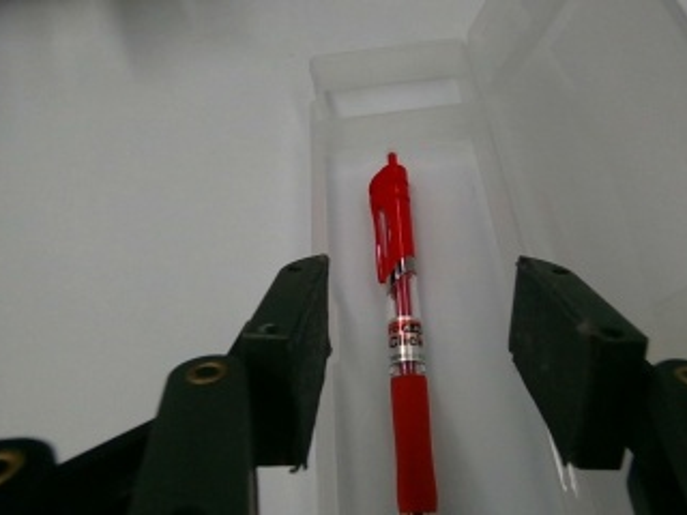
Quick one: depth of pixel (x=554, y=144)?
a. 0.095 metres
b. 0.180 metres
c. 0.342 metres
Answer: b
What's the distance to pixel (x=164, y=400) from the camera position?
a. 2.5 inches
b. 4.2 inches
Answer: a
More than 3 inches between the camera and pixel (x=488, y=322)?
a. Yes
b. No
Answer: a
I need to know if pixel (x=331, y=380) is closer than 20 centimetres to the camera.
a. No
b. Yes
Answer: b
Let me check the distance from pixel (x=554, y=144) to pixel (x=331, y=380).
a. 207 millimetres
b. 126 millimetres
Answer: b
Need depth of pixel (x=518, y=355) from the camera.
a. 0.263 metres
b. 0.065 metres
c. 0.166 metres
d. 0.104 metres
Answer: d
